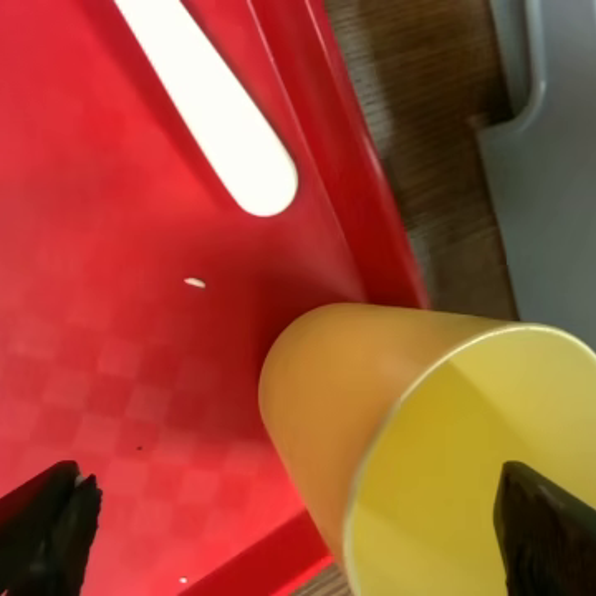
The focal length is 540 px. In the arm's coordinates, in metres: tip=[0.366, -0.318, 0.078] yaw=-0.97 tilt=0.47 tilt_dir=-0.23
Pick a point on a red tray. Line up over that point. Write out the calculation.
Red tray: at (2, 209)
Going straight down, the gripper lands at: (197, 366)
Error right in the image ≈ -0.054 m
Error up in the image ≈ 0.049 m
Image right, in the arm's axes = (cos(yaw), sin(yaw)) = (cos(-0.97), sin(-0.97)) = (0.565, -0.825)
Image up, in the arm's axes = (-sin(yaw), cos(yaw)) = (0.825, 0.565)
Move = error right × image right + error up × image up = -0.054 × (0.565, -0.825) + 0.049 × (0.825, 0.565) = (0.010, 0.072) m
New position = tip + move = (0.366, -0.318) + (0.010, 0.072) = (0.376, -0.246) m
Length of the move = √(0.010² + 0.072²) = 0.073 m
Already lined up (within 0.02 m)? 0.073 ≥ 0.02, so no
